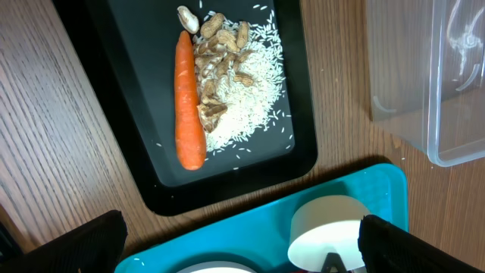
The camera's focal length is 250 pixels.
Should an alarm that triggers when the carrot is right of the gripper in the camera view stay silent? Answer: yes
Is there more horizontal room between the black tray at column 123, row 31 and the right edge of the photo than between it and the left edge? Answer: yes
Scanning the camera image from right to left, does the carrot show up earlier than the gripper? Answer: no
